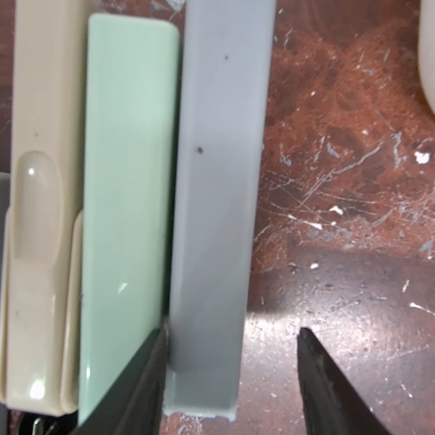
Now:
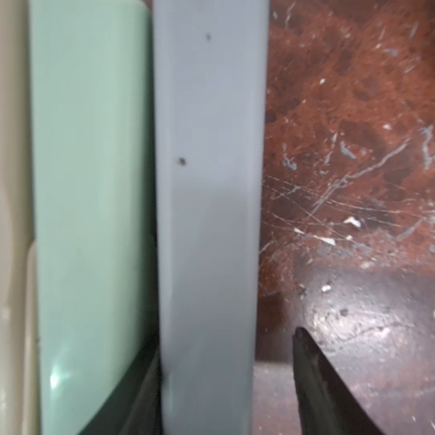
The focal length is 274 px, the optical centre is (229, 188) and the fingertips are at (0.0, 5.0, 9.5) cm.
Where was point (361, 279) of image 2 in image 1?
[343, 258]
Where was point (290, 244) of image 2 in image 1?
[284, 228]
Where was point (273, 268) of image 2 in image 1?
[270, 248]
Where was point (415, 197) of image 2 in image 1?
[387, 190]
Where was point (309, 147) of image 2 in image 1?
[301, 147]
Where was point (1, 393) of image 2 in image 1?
[45, 343]
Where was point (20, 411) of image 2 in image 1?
[60, 363]
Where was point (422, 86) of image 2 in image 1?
[393, 100]
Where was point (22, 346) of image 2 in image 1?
[65, 303]
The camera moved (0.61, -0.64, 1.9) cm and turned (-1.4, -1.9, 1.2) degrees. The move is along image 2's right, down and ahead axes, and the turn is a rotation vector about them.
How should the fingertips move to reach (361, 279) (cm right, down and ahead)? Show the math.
In image 1: (343, 258)
Lens distortion: small
With the camera's turn undone = (343, 258) rotated by (1.4, 1.9, -1.2) degrees = (354, 249)
Parallax in y = 249 − 279 = -30 px
Pixels from centre = 249 − 188 = 61 px
Depth = (focal length × move down − pixels from centre × move ahead) ÷ parallax = (274 × (-0.64) − 61 × 1.9) ÷ (-30) = (-175.36 − 115.9) ÷ (-30) = -291.26 ÷ (-30) = 9.7 cm
Right of the camera ≈ 4.7 cm
Down from the camera ≈ 3.0 cm
From the fingertips = (right, down, depth) − fingertips = (4.7, 3.0, 9.7) − (0.0, 5.0, 9.5) = (4.7, -2.0, 0.2) cm
Between the fingers? maybe
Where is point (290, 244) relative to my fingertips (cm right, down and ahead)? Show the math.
In image 1: (284, 228)
Lens distortion: small
With the camera's turn undone = (284, 228) rotated by (1.4, 1.9, -1.2) degrees = (294, 220)
Parallax in y = 220 − 244 = -24 px
Pixels from centre = 220 − 188 = 32 px
Depth = (focal length × move down − pixels from centre × move ahead) ÷ parallax = (274 × (-0.64) − 32 × 1.9) ÷ (-24) = (-175.36 − 60.8) ÷ (-24) = -236.16 ÷ (-24) = 9.8 cm
Right of the camera = (x − centre x) × depth ÷ focal length = (290 − 229) × 9.8 ÷ 274 = 2.2 cm
Down from the camera = (y − centre y) × depth ÷ focal length = (244 − 188) × 9.8 ÷ 274 = 2.0 cm
From the fingertips = (right, down, depth) − fingertips = (2.2, 2.0, 9.8) − (0.0, 5.0, 9.5) = (2.2, -3.0, 0.3) cm
Between the fingers? no
